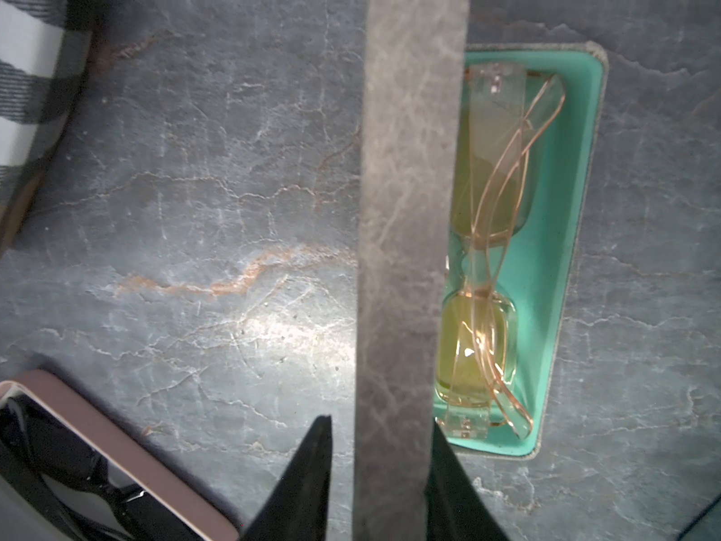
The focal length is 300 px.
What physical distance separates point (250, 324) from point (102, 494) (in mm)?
145

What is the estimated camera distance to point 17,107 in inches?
4.43

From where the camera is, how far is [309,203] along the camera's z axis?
145 mm

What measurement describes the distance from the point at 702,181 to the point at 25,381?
1.147ft

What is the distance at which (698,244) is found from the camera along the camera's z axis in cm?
12.6

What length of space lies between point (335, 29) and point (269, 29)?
2.9cm

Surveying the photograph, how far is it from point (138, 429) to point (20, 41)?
0.18 meters

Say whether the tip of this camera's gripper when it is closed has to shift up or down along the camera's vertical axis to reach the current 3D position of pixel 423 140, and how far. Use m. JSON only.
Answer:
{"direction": "up", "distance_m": 0.069}

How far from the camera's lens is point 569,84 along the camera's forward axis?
117 millimetres

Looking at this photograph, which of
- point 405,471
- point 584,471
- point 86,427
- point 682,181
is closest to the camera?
point 405,471

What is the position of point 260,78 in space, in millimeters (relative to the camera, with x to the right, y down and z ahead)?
(-44, -80, 134)

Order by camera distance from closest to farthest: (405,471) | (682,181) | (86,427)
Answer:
(405,471), (682,181), (86,427)

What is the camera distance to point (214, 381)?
0.17 meters

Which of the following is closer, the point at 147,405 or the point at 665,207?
the point at 665,207

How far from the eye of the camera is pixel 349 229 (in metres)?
0.14

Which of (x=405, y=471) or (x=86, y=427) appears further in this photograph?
(x=86, y=427)

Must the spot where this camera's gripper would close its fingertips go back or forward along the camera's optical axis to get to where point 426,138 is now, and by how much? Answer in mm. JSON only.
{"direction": "back", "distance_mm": 45}

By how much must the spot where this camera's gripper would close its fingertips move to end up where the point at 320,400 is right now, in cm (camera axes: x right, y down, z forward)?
(-2.6, 1.8, 7.3)

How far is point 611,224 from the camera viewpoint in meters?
0.13

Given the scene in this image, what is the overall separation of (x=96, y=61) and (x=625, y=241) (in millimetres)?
252

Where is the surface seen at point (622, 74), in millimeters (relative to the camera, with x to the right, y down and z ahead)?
(105, -73, 116)

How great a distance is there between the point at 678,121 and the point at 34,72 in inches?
9.59

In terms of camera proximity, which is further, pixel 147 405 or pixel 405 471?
pixel 147 405

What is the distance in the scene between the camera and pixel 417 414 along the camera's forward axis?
6.2cm

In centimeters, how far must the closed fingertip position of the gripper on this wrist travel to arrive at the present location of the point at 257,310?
9.2

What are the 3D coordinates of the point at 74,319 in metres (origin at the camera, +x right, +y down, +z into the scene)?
(-0.162, 0.026, 0.178)

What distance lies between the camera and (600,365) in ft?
0.47
